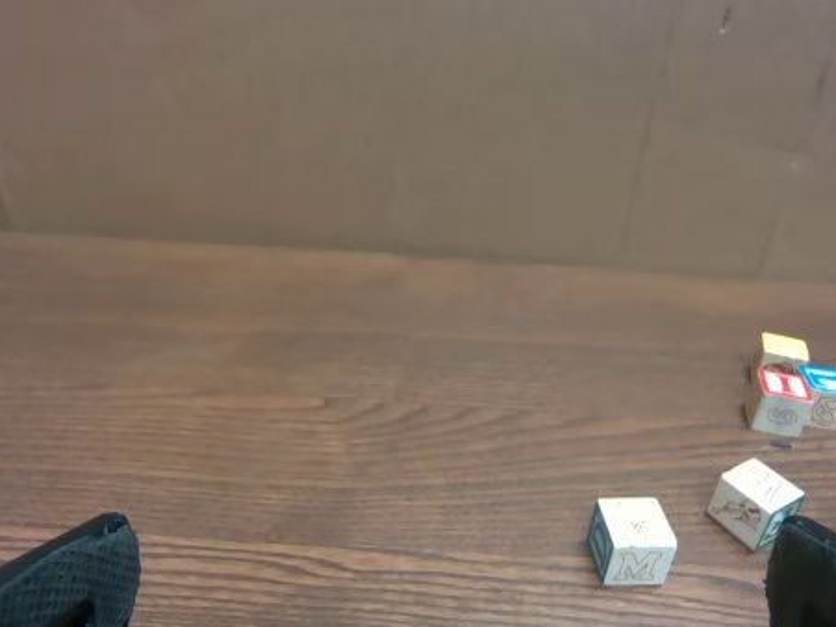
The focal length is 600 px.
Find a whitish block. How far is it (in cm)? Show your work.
Pixel: (631, 535)
Edge pixels: (588, 541), (675, 541)
Span in pixels = 675 - 588 = 87 px
Actual span: about 4.2 cm
Distance = focal length * actual span / span in pixels = 600 * 4.2 / 87 = 29.0 cm
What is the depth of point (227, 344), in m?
0.452
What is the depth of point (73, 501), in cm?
31.3
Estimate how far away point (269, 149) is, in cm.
58.0
